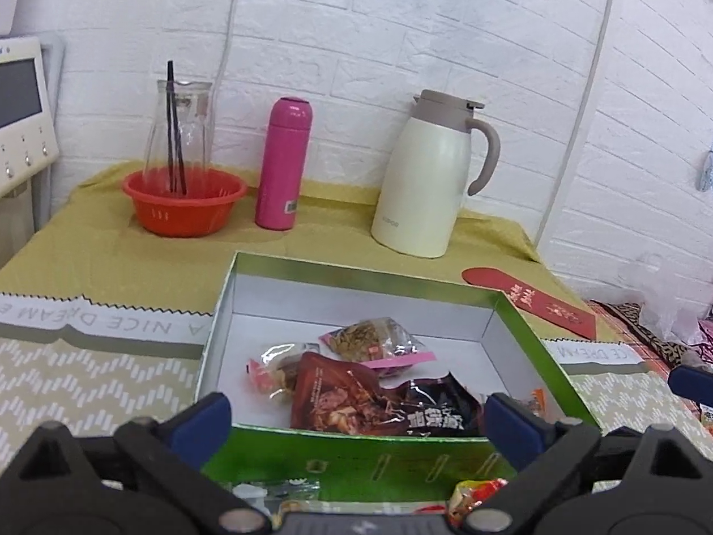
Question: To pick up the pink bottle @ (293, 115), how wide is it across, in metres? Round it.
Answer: About 0.06m, judging by the image.

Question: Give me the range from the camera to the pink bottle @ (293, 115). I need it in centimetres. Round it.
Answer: About 55cm.

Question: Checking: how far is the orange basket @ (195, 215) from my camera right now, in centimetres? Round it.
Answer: Close to 51cm.

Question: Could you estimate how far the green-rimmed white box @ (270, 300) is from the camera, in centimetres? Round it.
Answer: 40cm, roughly.

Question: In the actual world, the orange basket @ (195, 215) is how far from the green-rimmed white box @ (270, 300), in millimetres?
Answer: Looks like 197mm.

